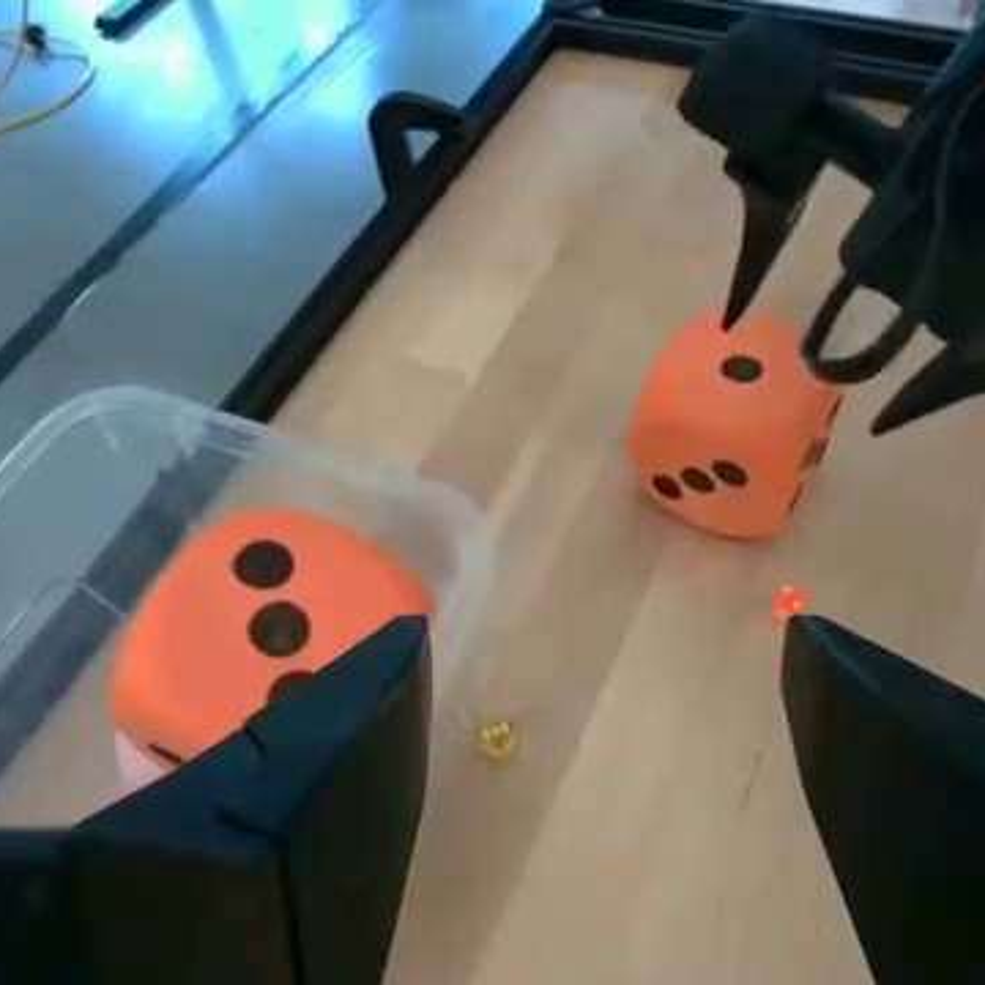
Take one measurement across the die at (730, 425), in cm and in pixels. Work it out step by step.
Physical size ~ 10.2 cm
Edge pixels: (692, 521), (773, 320)
Size in the image = sqrt((773 - 692)**2 + (521 - 320)**2) = 217 px
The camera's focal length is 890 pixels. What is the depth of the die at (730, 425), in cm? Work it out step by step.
Distance from the camera = focal length * physical size / size in the image = 890 * 10.2 / 217 = 41.8 cm
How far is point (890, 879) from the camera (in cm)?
8.1
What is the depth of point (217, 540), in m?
0.272
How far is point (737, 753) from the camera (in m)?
0.383
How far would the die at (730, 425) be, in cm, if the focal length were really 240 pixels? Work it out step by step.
Distance from the camera = focal length * physical size / size in the image = 240 * 10.2 / 217 = 11.3 cm
